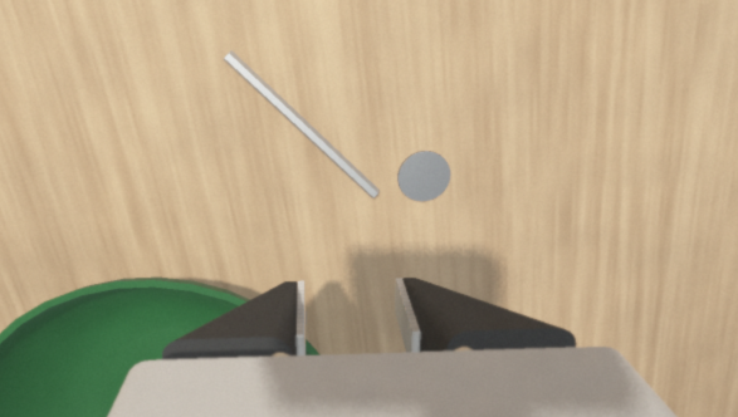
**Question:** depth check: pixel (374, 231) vs pixel (248, 99), which is farther
(A) pixel (374, 231) (B) pixel (248, 99)
**Answer:** A

**Question:** What's the depth to the bowl at (72, 374)?
(A) 9.4 in (B) 31.9 in (C) 5.1 in (D) 17.3 in
**Answer:** A

**Question:** Please give distance of the bowl at (72, 374) from the coin at (424, 176).
(A) 16.0 in (B) 7.4 in
**Answer:** B

**Question:** Tell me the distance from the viewpoint to pixel (734, 408).
(A) 7.0 in (B) 12.2 in (C) 21.1 in
**Answer:** B

**Question:** What distance is the coin at (424, 176) from the camera at?
(A) 5.4 in (B) 15.0 in (C) 9.0 in
**Answer:** C

